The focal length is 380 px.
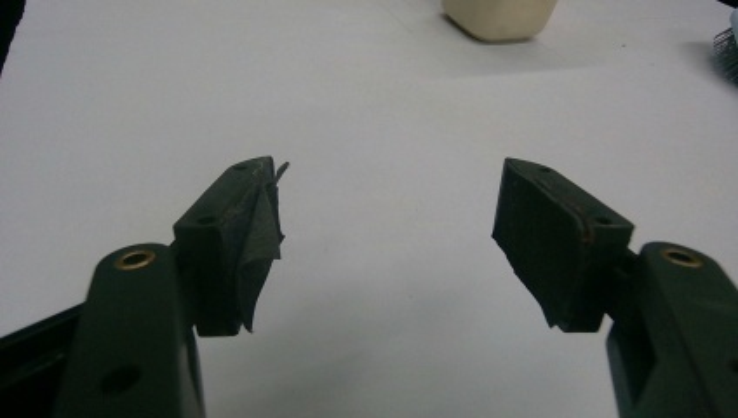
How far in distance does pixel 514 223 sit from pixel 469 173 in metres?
0.11

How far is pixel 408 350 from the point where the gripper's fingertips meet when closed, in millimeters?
63

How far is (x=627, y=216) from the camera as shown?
20.1 cm

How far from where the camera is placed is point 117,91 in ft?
0.71

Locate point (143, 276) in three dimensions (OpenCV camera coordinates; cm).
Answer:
(-4.0, 1.2, 6.7)

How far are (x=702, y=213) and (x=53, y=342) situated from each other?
28.5 centimetres

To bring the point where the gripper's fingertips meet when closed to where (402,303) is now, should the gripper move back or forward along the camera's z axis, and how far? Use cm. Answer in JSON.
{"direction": "forward", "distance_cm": 4.0}

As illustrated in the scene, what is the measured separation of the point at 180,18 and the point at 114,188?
0.623 ft

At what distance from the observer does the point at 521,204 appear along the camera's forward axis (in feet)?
0.32

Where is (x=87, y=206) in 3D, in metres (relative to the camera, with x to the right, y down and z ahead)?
(-0.120, -0.001, 0.160)

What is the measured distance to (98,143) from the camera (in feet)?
0.61

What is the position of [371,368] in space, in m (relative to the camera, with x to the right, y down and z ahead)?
(0.001, 0.055, 0.130)

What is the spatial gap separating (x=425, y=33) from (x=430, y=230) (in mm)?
227

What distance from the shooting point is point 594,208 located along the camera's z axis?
0.08 meters

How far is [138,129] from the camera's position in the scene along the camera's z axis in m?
0.20

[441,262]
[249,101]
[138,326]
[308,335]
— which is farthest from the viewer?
[249,101]

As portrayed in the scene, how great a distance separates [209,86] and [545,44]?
0.30 metres

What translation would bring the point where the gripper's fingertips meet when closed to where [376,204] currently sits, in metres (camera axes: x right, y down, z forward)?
(-0.001, 0.002, 0.075)

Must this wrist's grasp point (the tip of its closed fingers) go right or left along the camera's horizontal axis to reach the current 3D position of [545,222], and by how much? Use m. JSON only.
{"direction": "right", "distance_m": 0.037}

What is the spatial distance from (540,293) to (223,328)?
0.243 ft

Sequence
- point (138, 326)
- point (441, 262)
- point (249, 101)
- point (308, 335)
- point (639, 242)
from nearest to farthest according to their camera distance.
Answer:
point (138, 326)
point (308, 335)
point (441, 262)
point (639, 242)
point (249, 101)

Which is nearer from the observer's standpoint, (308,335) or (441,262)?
(308,335)

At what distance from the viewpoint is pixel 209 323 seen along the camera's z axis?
8.0cm

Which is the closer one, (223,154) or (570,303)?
(570,303)

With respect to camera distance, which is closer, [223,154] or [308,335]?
[308,335]

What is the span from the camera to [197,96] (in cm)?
22.4

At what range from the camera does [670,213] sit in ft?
0.68
